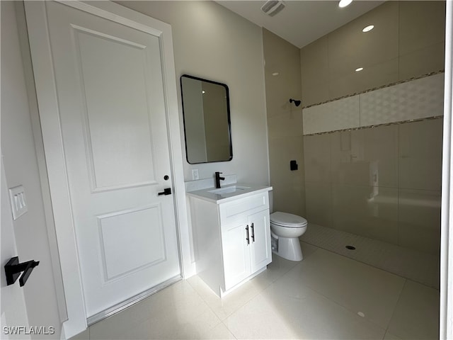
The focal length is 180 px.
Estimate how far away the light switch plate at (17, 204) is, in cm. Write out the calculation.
Edge pixels: (15, 186), (20, 216)
Physical size ≈ 13.0 cm
Size in the image = √((20 − 15)² + (216 − 186)²) = 30 px
Depth = focal length × physical size / size in the image = 180 × 13.0 / 30 = 78.0 cm
